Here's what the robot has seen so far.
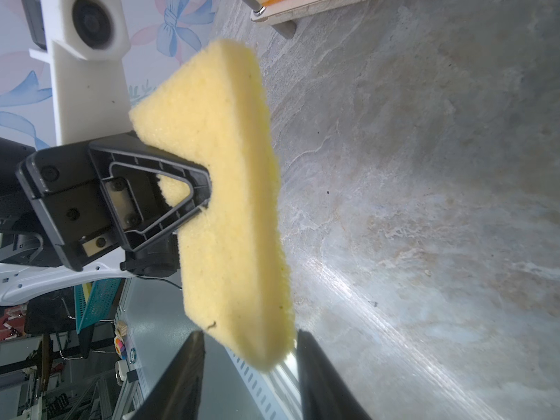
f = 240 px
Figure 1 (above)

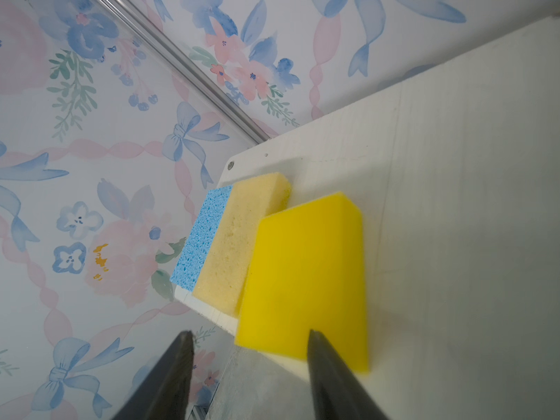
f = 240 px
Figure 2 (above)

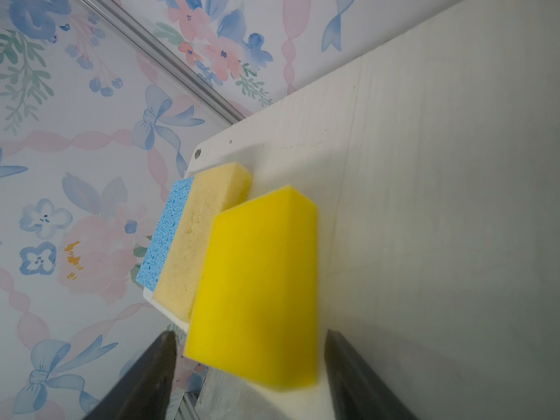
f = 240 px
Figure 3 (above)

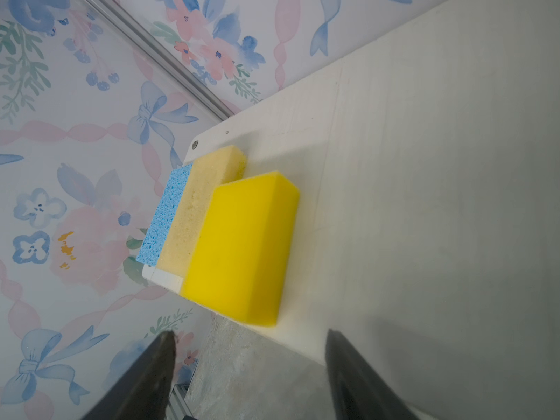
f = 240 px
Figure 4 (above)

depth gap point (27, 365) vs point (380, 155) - 10.6 in
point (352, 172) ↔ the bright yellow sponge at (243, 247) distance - 3.0 in
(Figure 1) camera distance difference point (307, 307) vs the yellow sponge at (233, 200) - 8.7 in
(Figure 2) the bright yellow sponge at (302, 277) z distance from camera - 5.2 in
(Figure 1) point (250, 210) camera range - 3.6 in
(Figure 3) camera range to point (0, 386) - 14.7 in
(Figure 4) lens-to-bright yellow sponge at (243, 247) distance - 5.6 in
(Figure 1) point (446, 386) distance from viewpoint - 8.9 in
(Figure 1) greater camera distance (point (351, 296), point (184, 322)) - point (184, 322)
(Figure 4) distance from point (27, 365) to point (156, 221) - 18.5 in
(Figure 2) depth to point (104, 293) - 18.4 in
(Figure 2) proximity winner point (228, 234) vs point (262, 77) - point (228, 234)
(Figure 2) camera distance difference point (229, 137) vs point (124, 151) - 6.9 in
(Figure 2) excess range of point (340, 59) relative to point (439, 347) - 12.0 in
